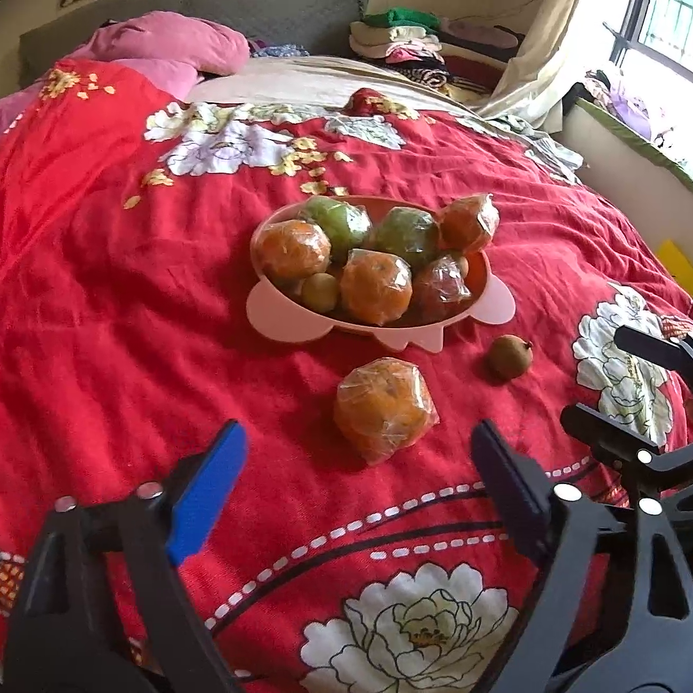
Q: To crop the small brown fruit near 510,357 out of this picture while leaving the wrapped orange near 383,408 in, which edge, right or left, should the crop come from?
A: right
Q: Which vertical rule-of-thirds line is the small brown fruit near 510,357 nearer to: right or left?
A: right
